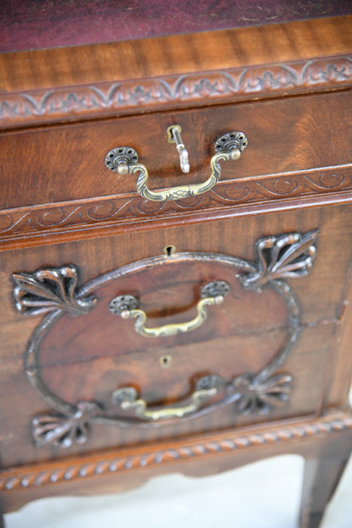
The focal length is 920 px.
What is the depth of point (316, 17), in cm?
83.1
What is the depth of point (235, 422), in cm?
111.0
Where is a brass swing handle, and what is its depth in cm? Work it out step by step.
Pixel: (132, 166)
Endpoints: (110, 169), (240, 154)
Apparent span = sqrt((240 - 110)**2 + (169 - 154)**2) = 131 px
Real span ~ 11.8 cm
Depth = focal length * real span / apparent span = 920 * 11.8 / 131 = 82.9 cm
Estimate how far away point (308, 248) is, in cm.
93.6
